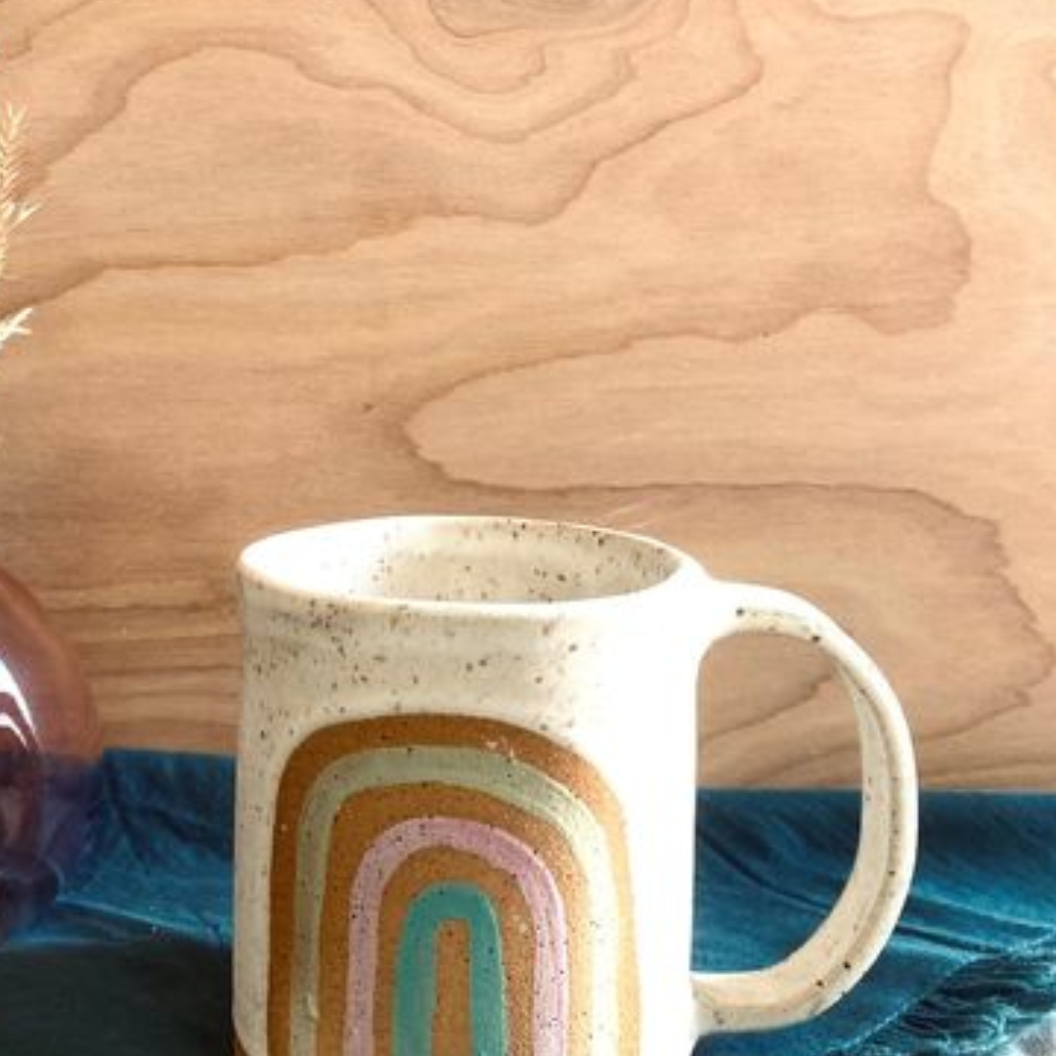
Please estimate how far the mug handle seen at 875,834 lies from the mug rim seen at 453,605.
A: 0.061 meters
B: 0.097 meters
Answer:
B
Could you estimate how far the speckled ceramic mug seen at 500,834 is from the camera?
A: 1.453 meters
B: 0.810 meters
C: 2.605 meters
D: 0.452 meters
Answer:
D
So how far away from us is the mug rim seen at 453,605 in this picture?
A: 0.448 meters
B: 0.798 meters
Answer:
A
